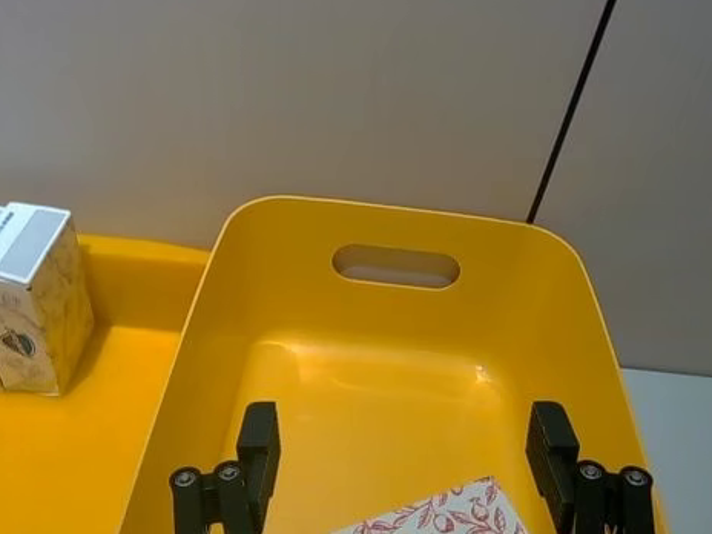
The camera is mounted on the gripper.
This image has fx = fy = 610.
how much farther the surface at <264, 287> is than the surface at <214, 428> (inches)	2.3
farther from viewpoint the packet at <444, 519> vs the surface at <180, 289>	surface at <180, 289>
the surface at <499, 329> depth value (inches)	15.9
